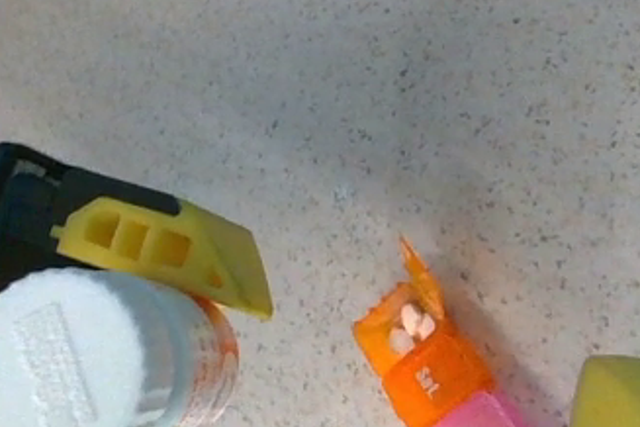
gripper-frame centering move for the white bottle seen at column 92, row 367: 3 cm left and 4 cm down
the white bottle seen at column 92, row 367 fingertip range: 7 cm
